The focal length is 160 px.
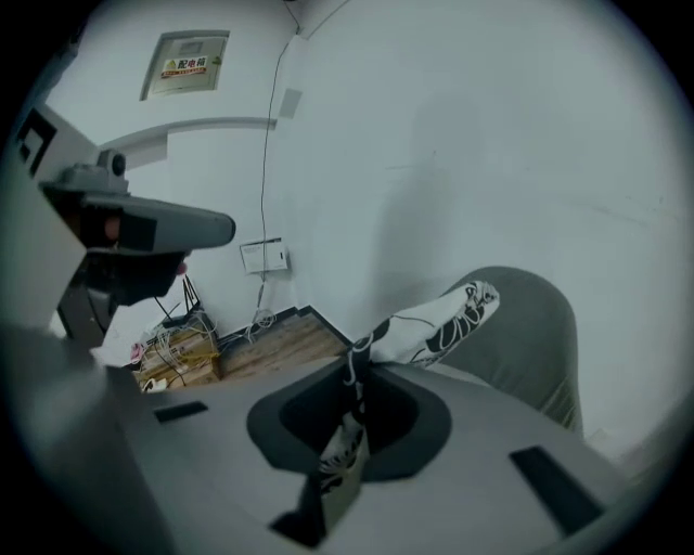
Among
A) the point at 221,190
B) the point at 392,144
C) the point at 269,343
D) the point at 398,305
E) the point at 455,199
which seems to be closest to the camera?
the point at 455,199

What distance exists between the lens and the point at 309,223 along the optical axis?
0.966 metres

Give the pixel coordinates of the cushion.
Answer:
(434, 320)

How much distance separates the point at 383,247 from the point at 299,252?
28.02 inches

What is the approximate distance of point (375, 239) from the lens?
24.14 inches

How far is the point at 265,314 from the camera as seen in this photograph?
3.872ft

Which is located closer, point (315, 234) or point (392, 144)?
point (392, 144)

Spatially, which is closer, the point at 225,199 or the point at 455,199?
the point at 455,199

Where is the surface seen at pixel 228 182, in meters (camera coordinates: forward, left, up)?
(0.776, 0.751, 0.566)

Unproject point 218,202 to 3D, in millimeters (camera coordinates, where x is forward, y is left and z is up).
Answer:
(781, 807, 446)

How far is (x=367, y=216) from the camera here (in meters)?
0.616

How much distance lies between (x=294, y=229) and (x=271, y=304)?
1.994 feet

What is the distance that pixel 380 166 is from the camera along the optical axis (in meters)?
0.506

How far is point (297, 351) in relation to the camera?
3.279 ft

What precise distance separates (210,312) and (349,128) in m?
1.339

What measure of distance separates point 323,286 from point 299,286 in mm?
315

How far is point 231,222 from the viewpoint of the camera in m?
0.105

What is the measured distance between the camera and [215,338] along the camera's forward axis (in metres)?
0.836

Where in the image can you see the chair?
(537, 326)
